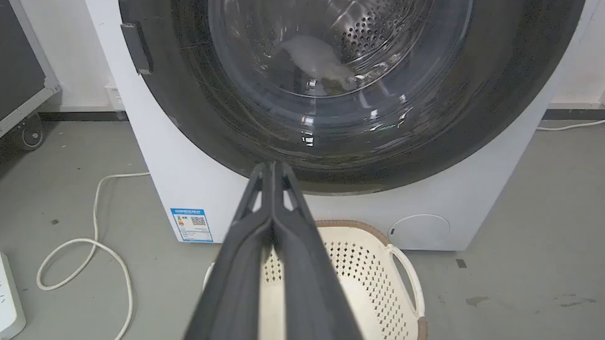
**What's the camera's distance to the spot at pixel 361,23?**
roughly 390 millimeters

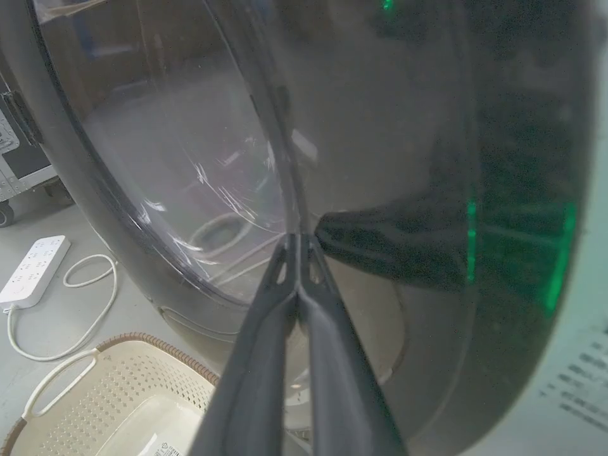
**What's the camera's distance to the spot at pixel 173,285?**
roughly 328 millimeters

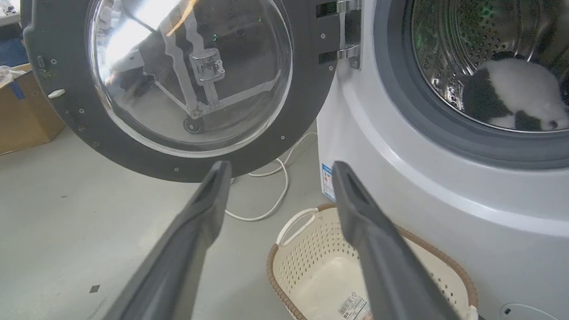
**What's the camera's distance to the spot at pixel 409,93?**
roughly 417 millimeters

